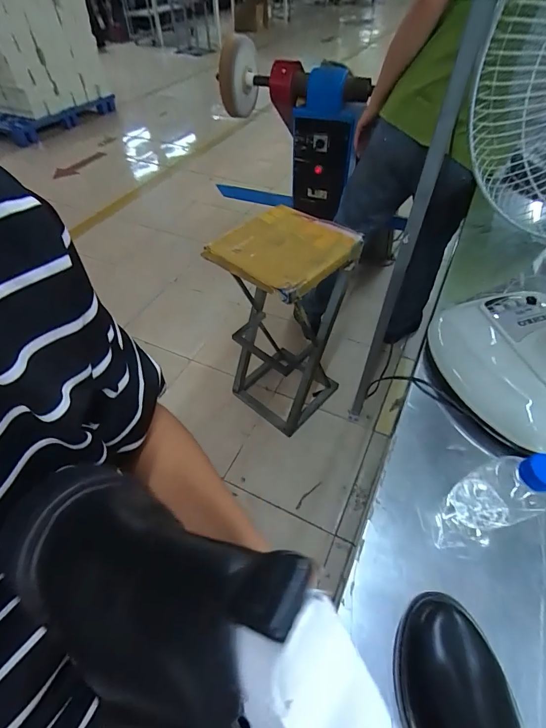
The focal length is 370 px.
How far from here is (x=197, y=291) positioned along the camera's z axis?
1874mm

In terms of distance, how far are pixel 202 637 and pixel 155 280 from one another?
212.1 centimetres

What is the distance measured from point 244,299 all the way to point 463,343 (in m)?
1.314

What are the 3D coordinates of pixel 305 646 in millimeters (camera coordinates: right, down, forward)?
(8, 69, 90)

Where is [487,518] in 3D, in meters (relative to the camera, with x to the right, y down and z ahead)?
(0.229, 0.165, 0.393)

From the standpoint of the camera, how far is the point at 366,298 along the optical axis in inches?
65.77

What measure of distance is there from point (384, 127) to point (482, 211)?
372 mm

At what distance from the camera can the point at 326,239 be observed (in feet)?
3.004

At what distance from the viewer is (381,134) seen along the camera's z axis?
1.038 meters

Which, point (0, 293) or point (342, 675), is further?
point (0, 293)

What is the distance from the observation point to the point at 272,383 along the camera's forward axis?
1.435m

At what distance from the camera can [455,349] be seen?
20.32 inches

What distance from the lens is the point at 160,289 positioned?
2.032m

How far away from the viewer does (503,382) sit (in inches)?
18.54

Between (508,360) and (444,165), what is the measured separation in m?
0.667

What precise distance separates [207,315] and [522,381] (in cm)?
157.0

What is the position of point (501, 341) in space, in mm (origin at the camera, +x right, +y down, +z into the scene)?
(307, -30, 494)

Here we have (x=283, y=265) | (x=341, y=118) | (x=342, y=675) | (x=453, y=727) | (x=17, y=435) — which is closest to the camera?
(x=342, y=675)

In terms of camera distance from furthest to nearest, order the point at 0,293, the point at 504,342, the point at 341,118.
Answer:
the point at 341,118 → the point at 504,342 → the point at 0,293

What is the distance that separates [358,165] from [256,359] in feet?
2.383

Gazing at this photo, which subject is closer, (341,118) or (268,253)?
(268,253)

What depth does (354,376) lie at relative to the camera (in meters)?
1.444
